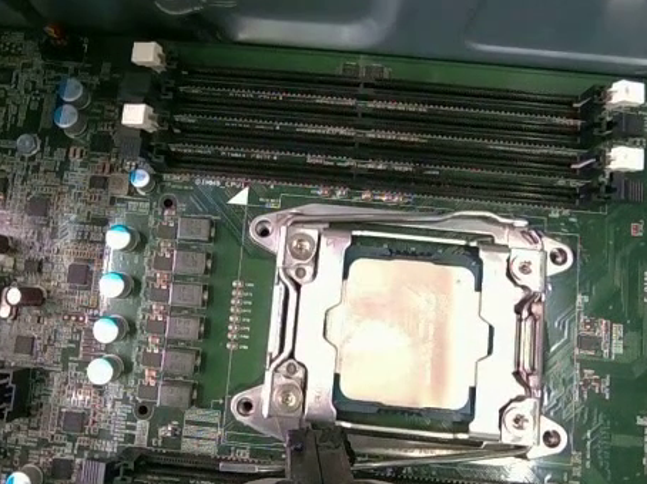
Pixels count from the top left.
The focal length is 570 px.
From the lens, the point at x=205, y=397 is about 17.5 centimeters away.
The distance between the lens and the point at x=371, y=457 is 17.3 centimeters.
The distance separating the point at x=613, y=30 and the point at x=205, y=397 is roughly 16.5 centimeters.
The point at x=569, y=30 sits 17.2 centimeters from the camera.
